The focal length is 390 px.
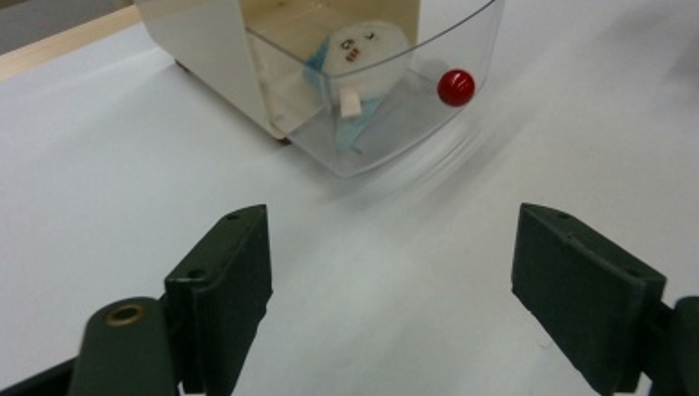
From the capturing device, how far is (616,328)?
2.58 inches

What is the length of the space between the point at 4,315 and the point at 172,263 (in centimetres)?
7.5

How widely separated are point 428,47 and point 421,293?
107 millimetres

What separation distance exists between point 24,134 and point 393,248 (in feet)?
0.86

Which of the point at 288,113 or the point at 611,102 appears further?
the point at 611,102

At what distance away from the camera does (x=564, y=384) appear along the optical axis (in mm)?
147

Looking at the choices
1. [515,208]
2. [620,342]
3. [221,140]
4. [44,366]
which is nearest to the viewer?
[620,342]

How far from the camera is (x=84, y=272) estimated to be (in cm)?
19.5

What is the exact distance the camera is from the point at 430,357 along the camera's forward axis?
0.16 m

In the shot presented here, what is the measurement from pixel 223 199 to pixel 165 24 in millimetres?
130

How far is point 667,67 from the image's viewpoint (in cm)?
28.1

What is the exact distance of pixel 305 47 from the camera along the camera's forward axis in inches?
11.60

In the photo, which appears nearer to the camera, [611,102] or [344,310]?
[344,310]

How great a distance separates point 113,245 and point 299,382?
125 mm

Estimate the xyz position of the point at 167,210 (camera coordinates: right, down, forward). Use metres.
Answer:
(-0.100, 0.007, 0.218)

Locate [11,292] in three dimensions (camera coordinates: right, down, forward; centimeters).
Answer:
(-16.3, 4.5, 19.1)

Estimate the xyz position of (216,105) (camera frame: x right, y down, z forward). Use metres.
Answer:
(-0.094, -0.065, 0.278)

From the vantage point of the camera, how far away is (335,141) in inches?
7.19

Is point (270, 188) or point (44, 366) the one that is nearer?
point (44, 366)

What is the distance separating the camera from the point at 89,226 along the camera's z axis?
21.4cm

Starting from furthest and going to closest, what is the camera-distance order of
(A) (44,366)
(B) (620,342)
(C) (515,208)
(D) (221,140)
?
1. (D) (221,140)
2. (C) (515,208)
3. (A) (44,366)
4. (B) (620,342)

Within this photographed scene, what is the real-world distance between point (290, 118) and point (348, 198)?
5.2 cm

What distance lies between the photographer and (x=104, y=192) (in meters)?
0.23
